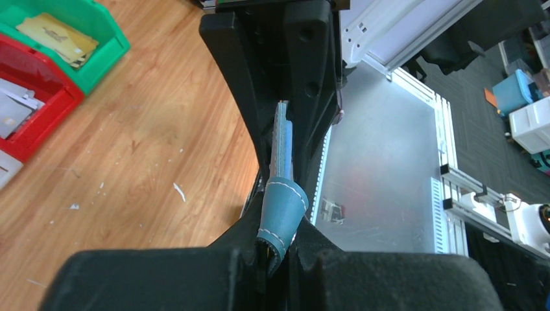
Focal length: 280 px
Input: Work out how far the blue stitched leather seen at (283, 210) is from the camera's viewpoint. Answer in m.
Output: Maybe 0.095m.
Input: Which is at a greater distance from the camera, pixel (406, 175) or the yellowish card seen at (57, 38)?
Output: Pixel (406, 175), by depth.
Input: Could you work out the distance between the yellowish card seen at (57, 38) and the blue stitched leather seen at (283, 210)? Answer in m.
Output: Just about 0.513m.
